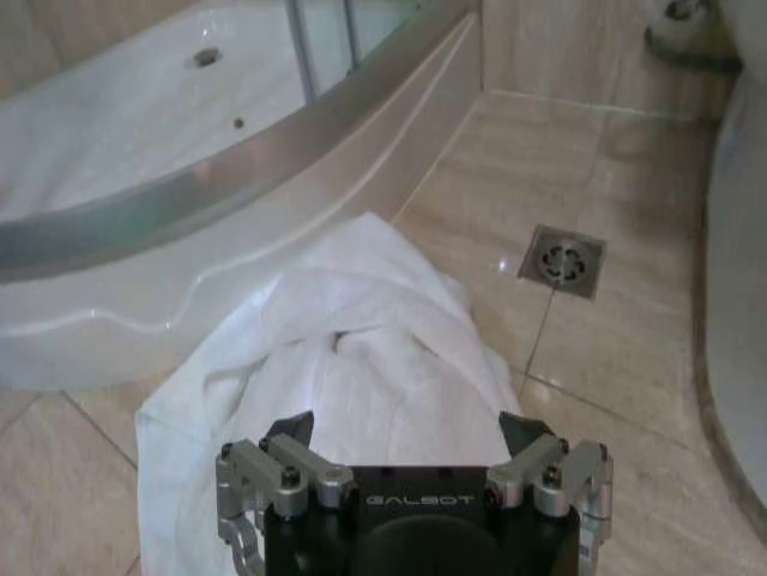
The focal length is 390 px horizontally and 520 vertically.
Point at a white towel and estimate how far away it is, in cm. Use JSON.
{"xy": [361, 336], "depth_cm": 37.8}
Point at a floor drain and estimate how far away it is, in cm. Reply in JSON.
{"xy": [563, 261], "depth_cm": 57.7}
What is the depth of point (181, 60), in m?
0.996
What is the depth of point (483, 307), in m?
0.550
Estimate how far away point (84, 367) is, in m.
0.507
